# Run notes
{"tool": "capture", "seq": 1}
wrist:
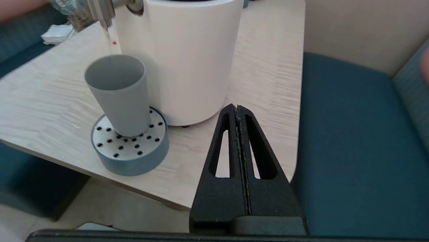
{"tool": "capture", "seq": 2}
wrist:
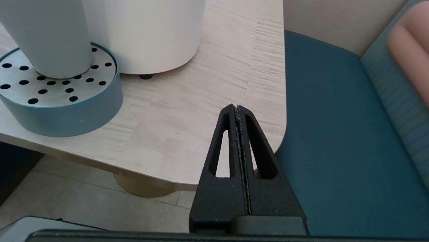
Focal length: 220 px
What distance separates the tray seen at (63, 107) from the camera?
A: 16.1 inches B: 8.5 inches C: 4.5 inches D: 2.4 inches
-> B
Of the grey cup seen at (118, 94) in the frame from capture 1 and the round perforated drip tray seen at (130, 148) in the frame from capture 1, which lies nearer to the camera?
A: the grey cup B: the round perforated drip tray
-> A
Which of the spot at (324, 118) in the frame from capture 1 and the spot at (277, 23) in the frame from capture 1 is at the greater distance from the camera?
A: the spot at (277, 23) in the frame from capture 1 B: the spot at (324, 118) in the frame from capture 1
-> B
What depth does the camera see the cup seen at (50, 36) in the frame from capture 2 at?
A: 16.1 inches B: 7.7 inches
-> B
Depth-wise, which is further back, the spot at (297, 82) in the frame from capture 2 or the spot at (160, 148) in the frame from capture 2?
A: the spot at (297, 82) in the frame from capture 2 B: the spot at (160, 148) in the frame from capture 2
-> A
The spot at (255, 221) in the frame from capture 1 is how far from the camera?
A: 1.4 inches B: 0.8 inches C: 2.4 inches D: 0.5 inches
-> C
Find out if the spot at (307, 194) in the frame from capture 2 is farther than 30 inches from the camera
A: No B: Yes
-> A
